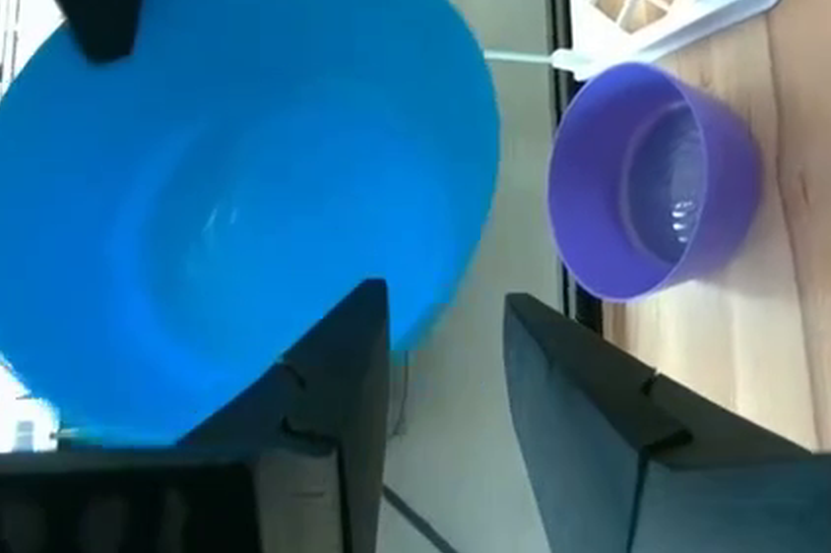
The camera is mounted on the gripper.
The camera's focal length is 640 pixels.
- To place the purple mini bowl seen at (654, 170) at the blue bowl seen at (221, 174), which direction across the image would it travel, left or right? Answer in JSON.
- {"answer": "left"}
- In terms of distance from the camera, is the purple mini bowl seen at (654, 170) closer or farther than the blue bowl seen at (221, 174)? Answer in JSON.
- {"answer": "farther"}
